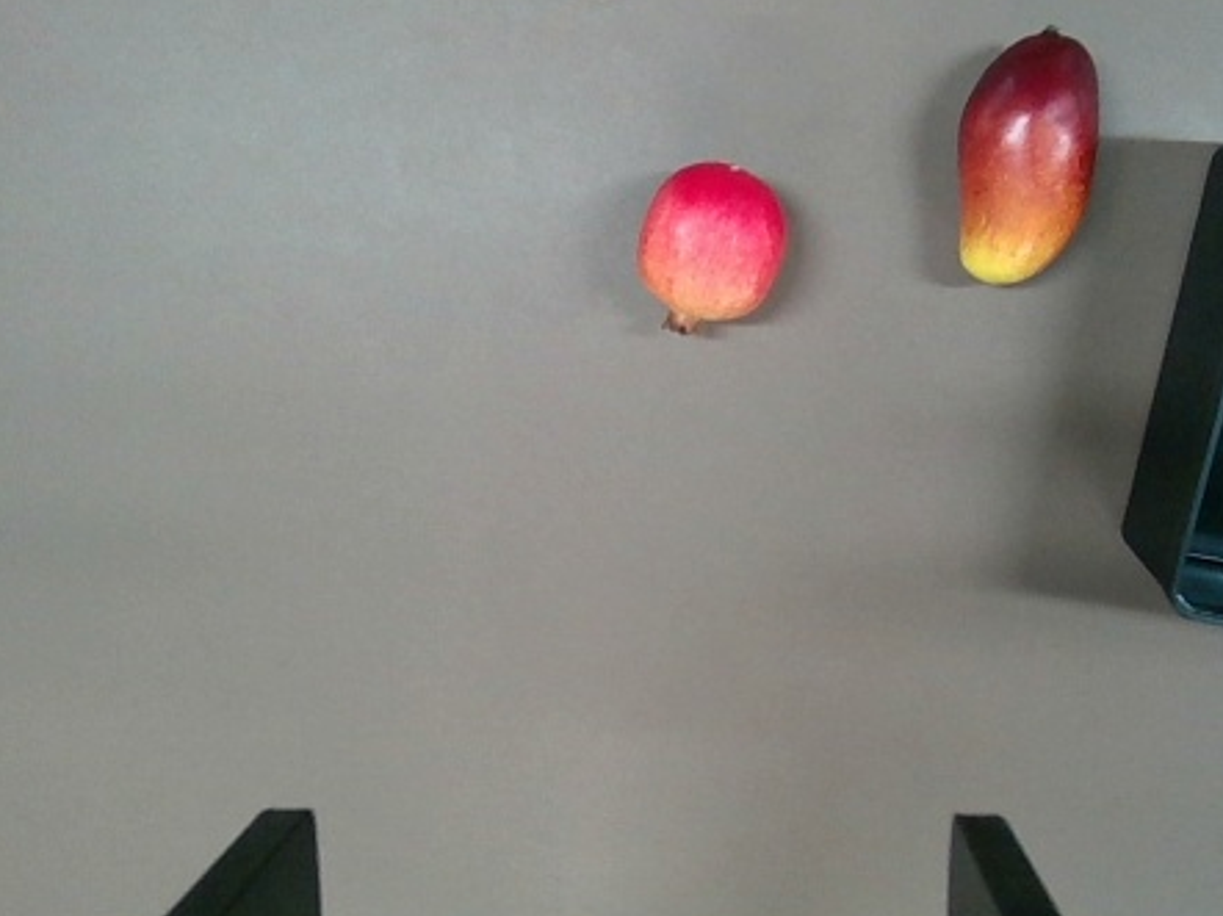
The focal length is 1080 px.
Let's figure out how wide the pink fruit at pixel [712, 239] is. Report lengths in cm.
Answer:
7.5 cm
